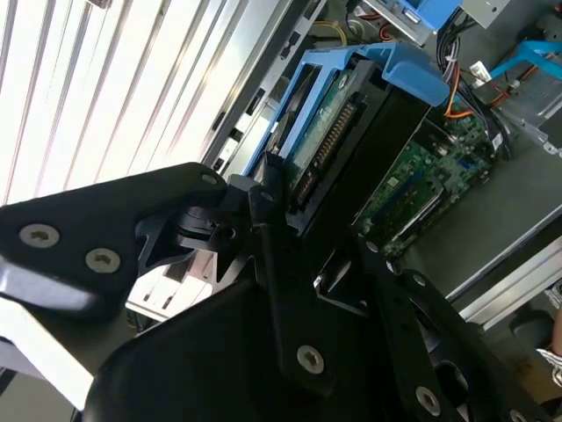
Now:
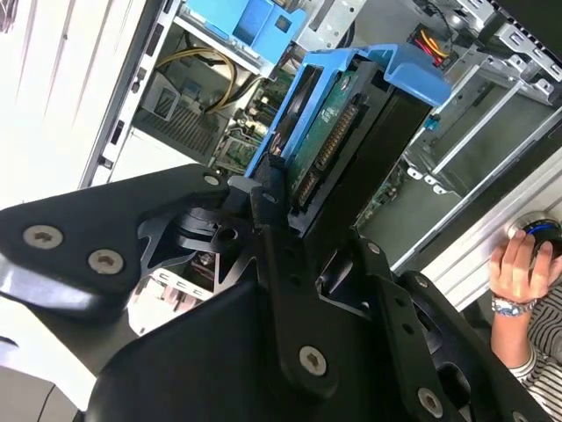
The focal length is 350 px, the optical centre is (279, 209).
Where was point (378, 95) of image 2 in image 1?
moved
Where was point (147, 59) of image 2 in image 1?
[303, 22]
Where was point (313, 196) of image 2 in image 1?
moved
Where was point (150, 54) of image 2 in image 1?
[308, 16]
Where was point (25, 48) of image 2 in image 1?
[119, 26]
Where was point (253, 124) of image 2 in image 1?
hidden
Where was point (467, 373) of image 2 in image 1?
on the gripper
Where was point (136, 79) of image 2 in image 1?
[287, 44]
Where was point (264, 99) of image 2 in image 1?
hidden
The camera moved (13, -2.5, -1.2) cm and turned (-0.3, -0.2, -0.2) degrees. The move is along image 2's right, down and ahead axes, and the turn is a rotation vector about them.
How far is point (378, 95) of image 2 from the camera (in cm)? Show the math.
Match in image 1: it moved, so can't triangulate
Depth ~ 10.7 cm
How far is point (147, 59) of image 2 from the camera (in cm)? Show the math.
Match in image 1: (303, 22)
Lens distortion: small
Without the rotation = (303, 22) rotated by (0.3, 0.2, 0.2) degrees = (305, 20)
Disparity in x = 305 - 147 = 158 px
Pixels from centre = 305 - 279 = 26 px
Depth = (focal length * move right - pixels from centre * move ahead) / disparity = (350 * 13 - 26 * (-1.2)) / 158 = (4550 - (-31.2)) / 158 = 4581.2 / 158 = 29.0 cm
